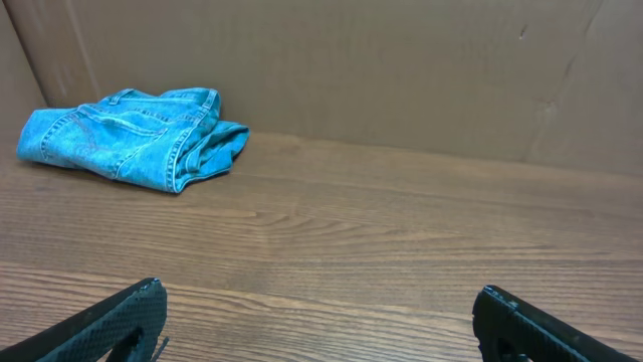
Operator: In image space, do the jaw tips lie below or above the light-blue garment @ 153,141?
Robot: The jaw tips appear below the light-blue garment @ 153,141 in the shot.
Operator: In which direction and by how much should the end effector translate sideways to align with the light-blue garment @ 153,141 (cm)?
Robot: 23 centimeters to the left to line up with the light-blue garment @ 153,141.
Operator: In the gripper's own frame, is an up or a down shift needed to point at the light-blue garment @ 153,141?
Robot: In gripper coordinates, the vertical direction toward the light-blue garment @ 153,141 is down.
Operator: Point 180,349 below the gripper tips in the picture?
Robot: Yes.
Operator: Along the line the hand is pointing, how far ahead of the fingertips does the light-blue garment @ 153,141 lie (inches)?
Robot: Around 14 inches forward.
